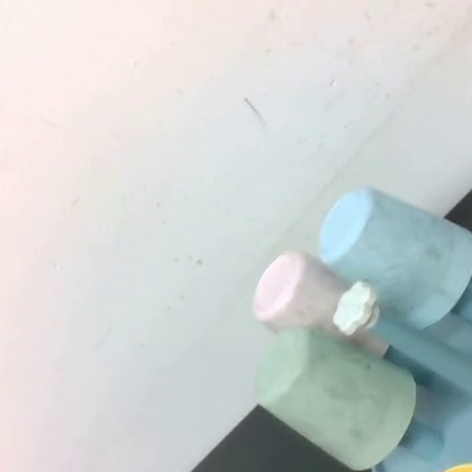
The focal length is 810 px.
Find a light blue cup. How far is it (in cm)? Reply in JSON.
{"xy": [416, 257], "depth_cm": 43.3}
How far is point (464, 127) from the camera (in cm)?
53.7
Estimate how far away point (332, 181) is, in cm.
55.5
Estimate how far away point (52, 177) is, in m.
0.530
